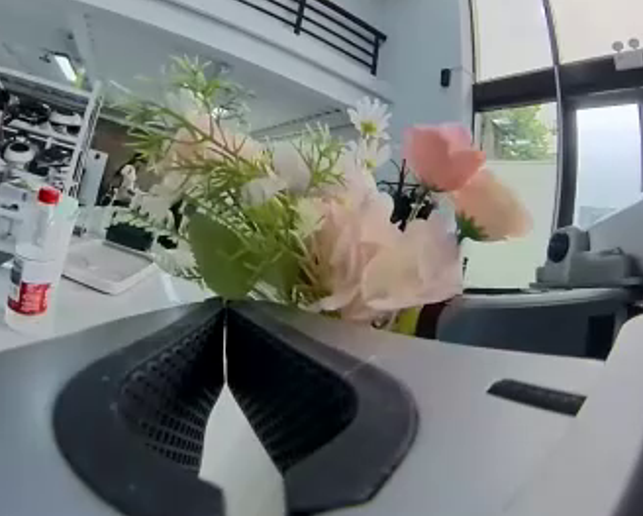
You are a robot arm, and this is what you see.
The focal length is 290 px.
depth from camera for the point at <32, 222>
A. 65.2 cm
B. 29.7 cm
B
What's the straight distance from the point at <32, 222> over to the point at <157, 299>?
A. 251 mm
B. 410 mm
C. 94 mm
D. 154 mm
B
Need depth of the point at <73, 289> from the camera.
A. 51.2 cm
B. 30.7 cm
A
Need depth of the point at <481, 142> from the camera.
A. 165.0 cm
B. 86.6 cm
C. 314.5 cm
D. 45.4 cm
C
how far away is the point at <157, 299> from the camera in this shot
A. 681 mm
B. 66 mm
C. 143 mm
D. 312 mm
A
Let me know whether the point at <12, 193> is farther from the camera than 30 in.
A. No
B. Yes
B
